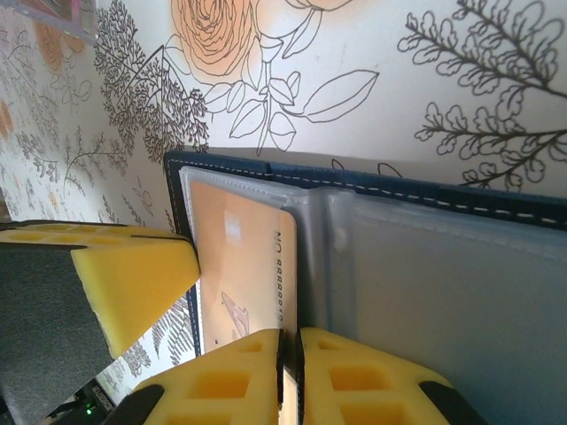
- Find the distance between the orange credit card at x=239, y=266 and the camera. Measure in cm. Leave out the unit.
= 10
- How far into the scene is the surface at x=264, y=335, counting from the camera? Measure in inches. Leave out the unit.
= 3
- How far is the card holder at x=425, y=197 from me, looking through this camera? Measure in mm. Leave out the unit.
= 66
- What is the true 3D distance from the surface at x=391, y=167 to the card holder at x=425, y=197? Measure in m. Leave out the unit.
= 0.01
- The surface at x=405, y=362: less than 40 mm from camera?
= no
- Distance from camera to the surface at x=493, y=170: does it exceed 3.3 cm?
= yes
